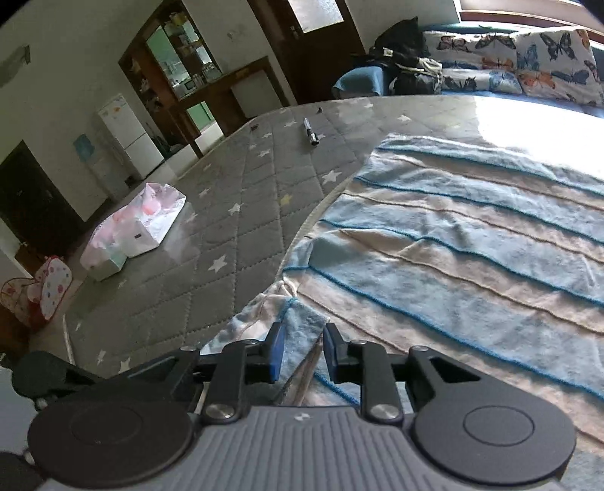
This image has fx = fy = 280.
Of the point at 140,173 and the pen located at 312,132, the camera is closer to the pen located at 312,132.
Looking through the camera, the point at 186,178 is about 1.8 ft away.
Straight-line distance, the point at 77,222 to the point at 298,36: 13.7 ft.
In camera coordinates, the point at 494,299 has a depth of 0.5 ft.
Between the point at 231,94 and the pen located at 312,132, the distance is 9.8 ft.
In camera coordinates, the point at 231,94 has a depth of 9.0 ft.
